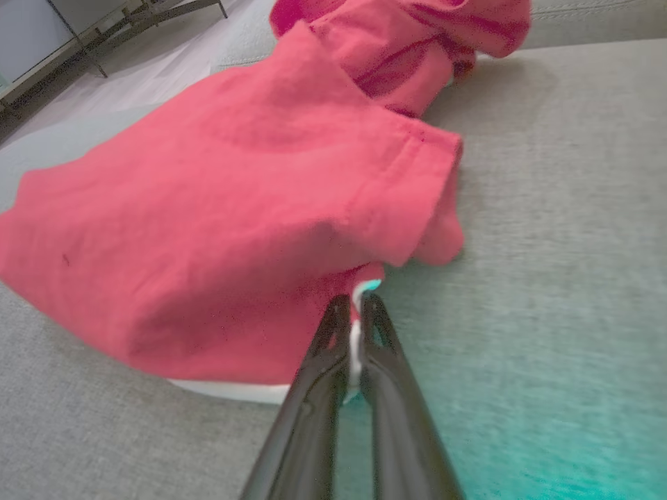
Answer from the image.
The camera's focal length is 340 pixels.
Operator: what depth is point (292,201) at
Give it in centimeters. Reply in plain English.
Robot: Relative to the camera, point (292,201) sits at a depth of 9 cm.
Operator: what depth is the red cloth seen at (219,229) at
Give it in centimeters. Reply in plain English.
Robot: Relative to the camera, the red cloth seen at (219,229) sits at a depth of 9 cm.
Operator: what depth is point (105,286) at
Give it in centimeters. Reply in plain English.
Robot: Relative to the camera, point (105,286) sits at a depth of 9 cm.
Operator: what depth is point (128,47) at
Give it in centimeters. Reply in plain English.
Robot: Relative to the camera, point (128,47) sits at a depth of 215 cm.
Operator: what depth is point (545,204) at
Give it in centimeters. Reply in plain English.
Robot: Relative to the camera, point (545,204) sits at a depth of 11 cm.
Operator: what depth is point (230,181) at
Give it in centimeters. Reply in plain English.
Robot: Relative to the camera, point (230,181) sits at a depth of 9 cm.
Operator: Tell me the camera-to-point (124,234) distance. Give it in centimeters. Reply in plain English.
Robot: Looking through the camera, point (124,234) is about 9 cm away.
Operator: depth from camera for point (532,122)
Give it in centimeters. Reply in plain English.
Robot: The depth of point (532,122) is 14 cm.
